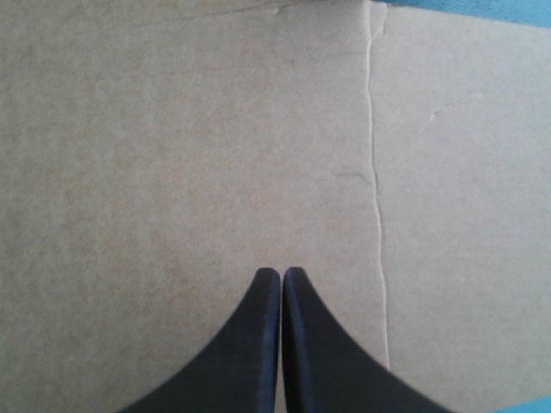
Is the surface at column 281, row 15 nearer to the camera than the surface at column 445, row 128, or the other way round?
The surface at column 445, row 128 is closest.
Find the depth of the surface at column 255, row 50.
It's roughly 333 millimeters from the lens.
Does the surface at column 176, row 46 appear deeper in the image than the box located at column 173, row 155?
Yes.
